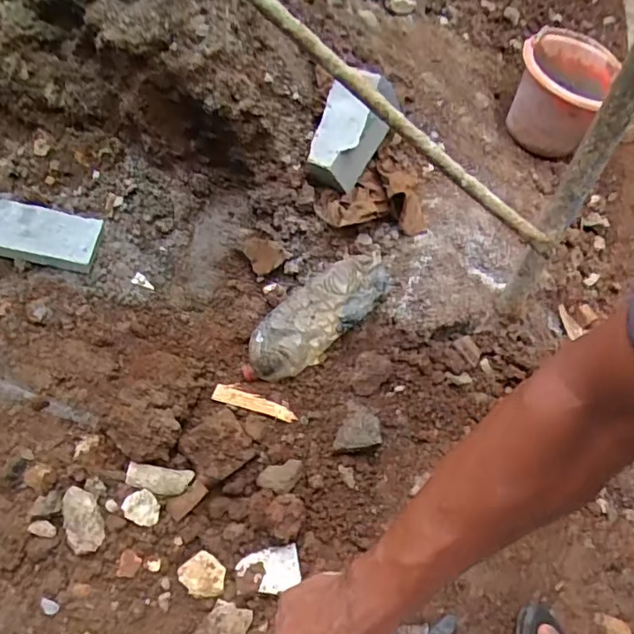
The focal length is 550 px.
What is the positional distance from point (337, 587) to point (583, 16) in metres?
2.331

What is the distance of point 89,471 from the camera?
0.834 metres

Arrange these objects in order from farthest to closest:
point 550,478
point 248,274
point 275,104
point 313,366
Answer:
point 275,104, point 248,274, point 313,366, point 550,478

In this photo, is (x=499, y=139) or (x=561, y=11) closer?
(x=499, y=139)

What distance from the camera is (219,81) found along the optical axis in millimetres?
989

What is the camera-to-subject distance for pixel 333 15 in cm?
140.4

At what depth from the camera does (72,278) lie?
107.2cm

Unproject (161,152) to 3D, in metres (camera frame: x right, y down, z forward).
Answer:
(-0.321, -0.339, 1.132)

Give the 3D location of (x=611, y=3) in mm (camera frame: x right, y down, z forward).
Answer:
(1175, -1247, 2187)

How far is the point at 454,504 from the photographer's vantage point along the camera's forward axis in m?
0.377

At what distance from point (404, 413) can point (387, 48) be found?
0.979 m

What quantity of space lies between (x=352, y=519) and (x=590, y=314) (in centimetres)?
74.6

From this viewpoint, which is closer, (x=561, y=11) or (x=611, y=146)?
(x=611, y=146)

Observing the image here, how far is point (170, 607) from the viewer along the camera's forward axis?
0.759 meters

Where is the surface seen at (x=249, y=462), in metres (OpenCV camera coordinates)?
(-0.106, 0.231, 0.867)

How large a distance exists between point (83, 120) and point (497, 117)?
107.5 centimetres

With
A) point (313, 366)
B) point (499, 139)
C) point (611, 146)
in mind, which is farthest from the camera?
point (499, 139)

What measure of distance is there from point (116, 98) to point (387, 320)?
2.375ft

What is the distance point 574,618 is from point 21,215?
4.019ft

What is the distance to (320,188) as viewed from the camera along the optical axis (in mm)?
1121

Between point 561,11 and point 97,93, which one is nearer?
point 97,93

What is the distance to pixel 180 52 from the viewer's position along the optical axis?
1034 mm

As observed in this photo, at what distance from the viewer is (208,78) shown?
1.005 m
